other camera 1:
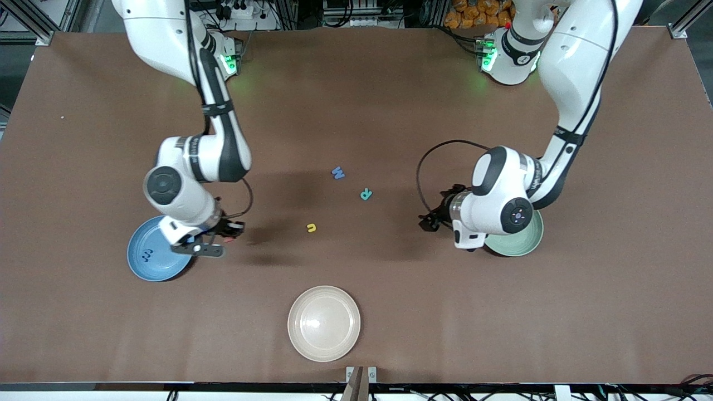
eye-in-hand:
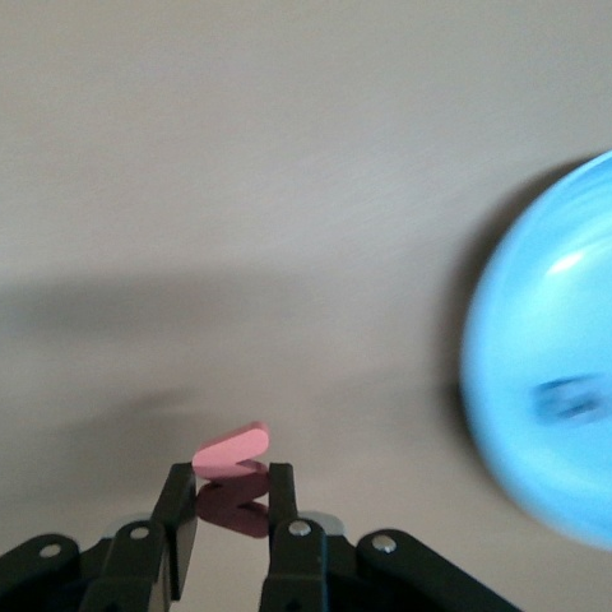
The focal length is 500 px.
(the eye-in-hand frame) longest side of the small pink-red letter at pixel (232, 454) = 3.0 cm
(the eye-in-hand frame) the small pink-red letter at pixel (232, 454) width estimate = 1.8 cm
